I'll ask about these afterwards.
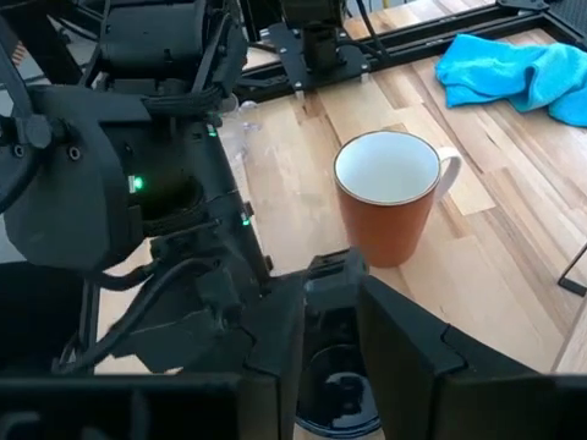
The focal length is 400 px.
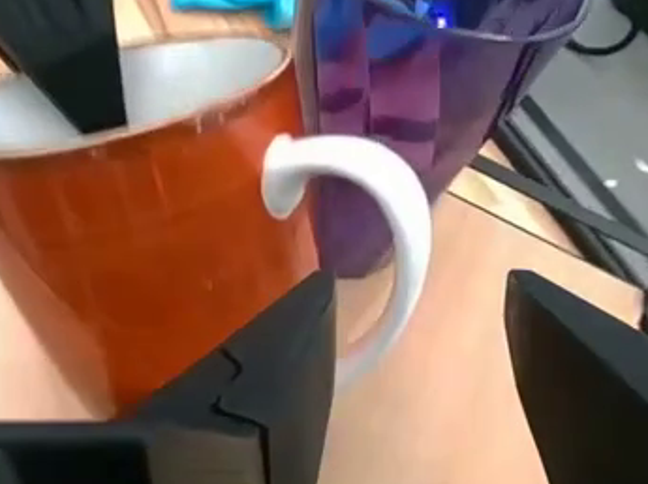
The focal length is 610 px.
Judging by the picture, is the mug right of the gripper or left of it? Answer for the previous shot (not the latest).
right
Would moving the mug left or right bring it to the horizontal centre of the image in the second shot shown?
right
